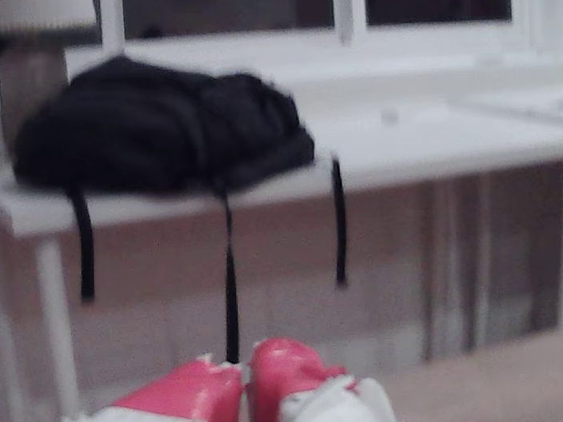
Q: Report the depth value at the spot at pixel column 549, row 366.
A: Approx. 0.6 m
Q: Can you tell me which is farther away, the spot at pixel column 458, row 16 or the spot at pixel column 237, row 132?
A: The spot at pixel column 458, row 16
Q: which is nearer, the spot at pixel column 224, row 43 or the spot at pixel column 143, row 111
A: The spot at pixel column 143, row 111
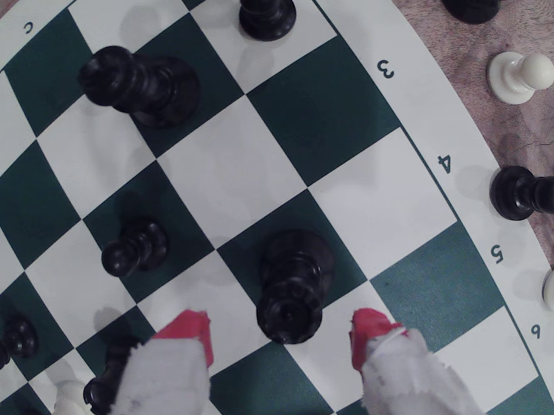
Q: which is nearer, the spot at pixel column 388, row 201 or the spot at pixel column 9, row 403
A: The spot at pixel column 388, row 201
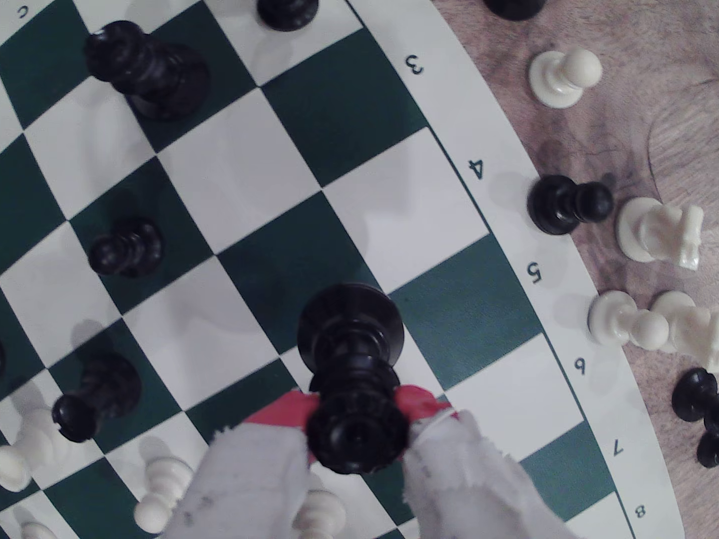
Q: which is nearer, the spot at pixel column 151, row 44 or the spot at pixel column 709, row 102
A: The spot at pixel column 151, row 44
